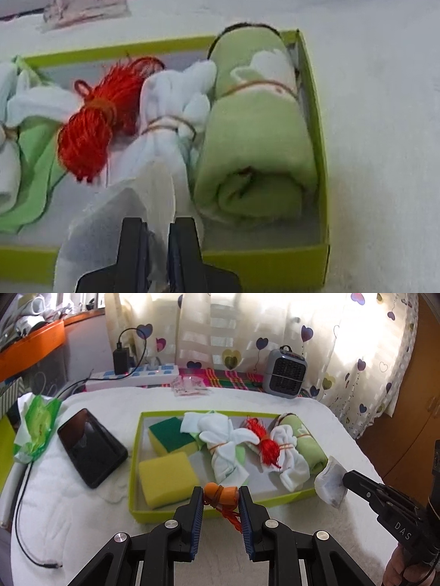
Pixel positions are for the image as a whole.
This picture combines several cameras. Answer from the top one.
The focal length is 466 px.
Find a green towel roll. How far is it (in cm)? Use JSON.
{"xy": [254, 130], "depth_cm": 19.1}
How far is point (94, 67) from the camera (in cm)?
30.1
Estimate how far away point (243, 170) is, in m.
0.187
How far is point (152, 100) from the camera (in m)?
0.228
